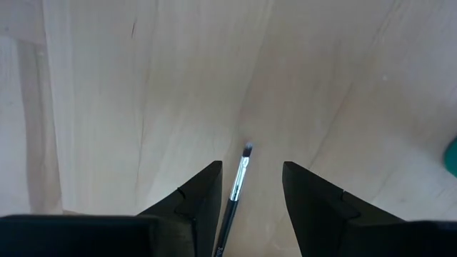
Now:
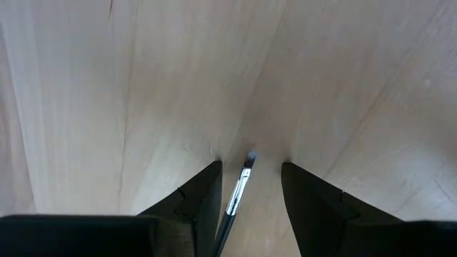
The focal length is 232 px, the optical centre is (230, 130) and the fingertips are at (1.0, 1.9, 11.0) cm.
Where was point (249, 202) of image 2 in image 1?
[249, 189]
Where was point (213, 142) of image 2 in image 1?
[216, 138]
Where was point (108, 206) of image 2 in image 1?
[125, 202]
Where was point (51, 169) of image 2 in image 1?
[77, 169]
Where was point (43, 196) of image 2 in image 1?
[70, 195]
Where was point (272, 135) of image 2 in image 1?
[263, 129]
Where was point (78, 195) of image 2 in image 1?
[100, 192]
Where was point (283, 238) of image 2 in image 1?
[280, 222]
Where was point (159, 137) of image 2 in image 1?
[170, 136]
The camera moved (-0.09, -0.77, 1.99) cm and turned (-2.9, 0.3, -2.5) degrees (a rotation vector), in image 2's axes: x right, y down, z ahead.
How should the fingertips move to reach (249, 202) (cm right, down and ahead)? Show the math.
In image 1: (249, 189)
Lens distortion: small
With the camera's turn undone = (249, 189) rotated by (2.9, -0.3, 2.5) degrees = (245, 177)
Shift in y = 177 - 202 = -25 px
Pixels from centre = 177 - 130 = 47 px
Depth = (focal length * move down - pixels from centre * move ahead) / shift = (232 * (-0.77) - 47 * 1.99) / (-25) = (-178.64 - 93.53) / (-25) = -272.17 / (-25) = 10.9 cm
Right of the camera = (x - centre x) * depth / focal length = (249 - 230) * 10.9 / 232 = 0.9 cm
Down from the camera = (y - centre y) * depth / focal length = (202 - 130) * 10.9 / 232 = 3.4 cm
From the fingertips = (right, down, depth) - fingertips = (0.9, 3.4, 10.9) - (1.0, 1.9, 11.0) = (-0.1, 1.5, -0.1) cm
Between the fingers? maybe
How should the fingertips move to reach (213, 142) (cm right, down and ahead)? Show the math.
In image 1: (216, 138)
Lens distortion: small
With the camera's turn undone = (216, 138) rotated by (2.9, -0.3, 2.5) degrees = (215, 126)
Shift in y = 126 - 142 = -16 px
Pixels from centre = 126 - 130 = -4 px
Depth = (focal length * move down - pixels from centre * move ahead) / shift = (232 * (-0.77) - (-4) * 1.99) / (-16) = (-178.64 - (-7.96)) / (-16) = -170.68 / (-16) = 10.7 cm
Right of the camera = (x - centre x) * depth / focal length = (213 - 230) * 10.7 / 232 = -0.8 cm
Down from the camera = (y - centre y) * depth / focal length = (142 - 130) * 10.7 / 232 = 0.6 cm
From the fingertips = (right, down, depth) - fingertips = (-0.8, 0.6, 10.7) - (1.0, 1.9, 11.0) = (-1.8, -1.3, -0.3) cm
Between the fingers? maybe
